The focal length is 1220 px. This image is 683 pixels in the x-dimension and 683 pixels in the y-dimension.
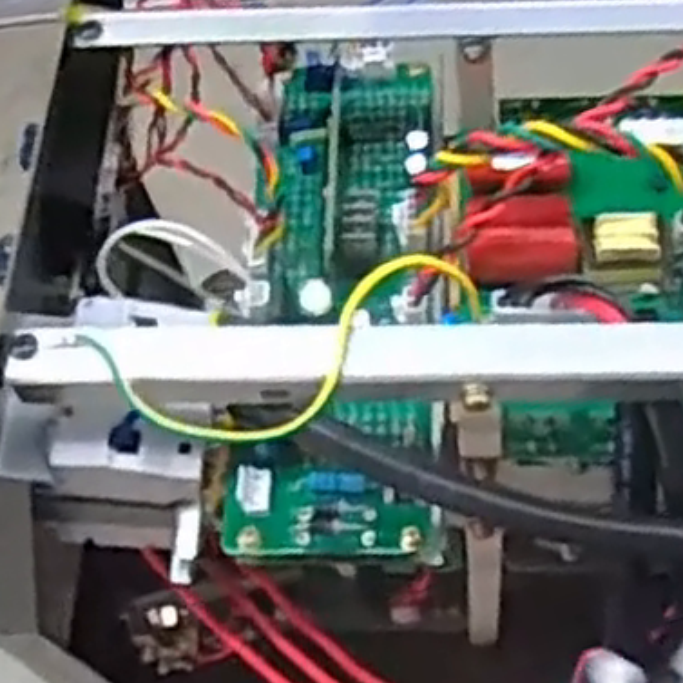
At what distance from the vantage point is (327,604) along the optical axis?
0.57 metres

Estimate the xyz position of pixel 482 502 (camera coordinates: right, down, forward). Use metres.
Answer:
(0.037, 0.042, 0.324)

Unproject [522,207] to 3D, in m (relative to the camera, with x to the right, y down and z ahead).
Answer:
(0.057, -0.042, 0.377)

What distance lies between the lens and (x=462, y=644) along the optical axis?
565 mm

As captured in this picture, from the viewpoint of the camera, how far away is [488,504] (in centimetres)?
32.4

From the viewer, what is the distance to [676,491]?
0.33m

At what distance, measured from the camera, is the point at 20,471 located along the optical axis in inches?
14.39

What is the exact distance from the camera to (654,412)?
12.68 inches

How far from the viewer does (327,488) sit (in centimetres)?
36.8

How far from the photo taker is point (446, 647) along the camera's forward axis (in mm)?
566

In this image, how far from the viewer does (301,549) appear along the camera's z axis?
363 millimetres

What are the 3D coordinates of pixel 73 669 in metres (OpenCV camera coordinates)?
(-0.099, 0.121, 0.474)
